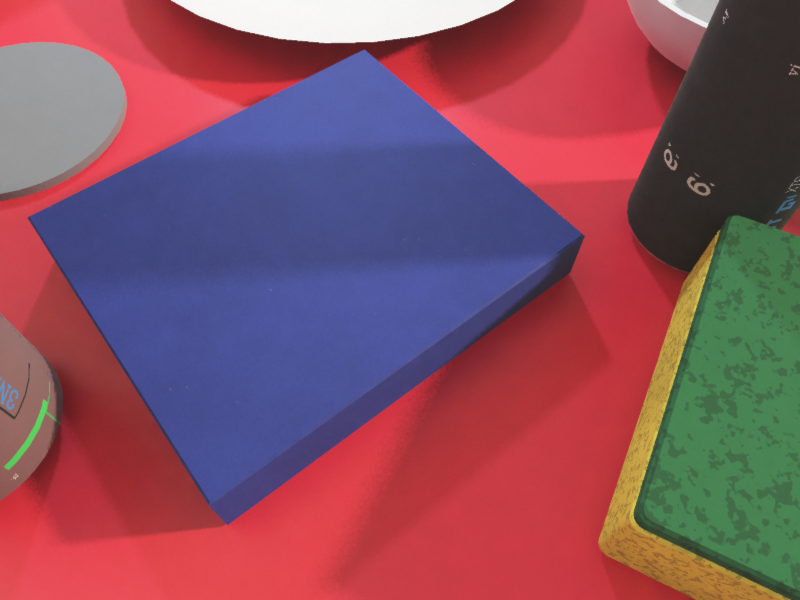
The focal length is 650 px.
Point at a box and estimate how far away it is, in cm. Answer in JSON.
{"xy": [301, 270], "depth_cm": 21.7}
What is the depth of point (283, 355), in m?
0.201
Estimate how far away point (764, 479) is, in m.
0.164
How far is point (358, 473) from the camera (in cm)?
20.6
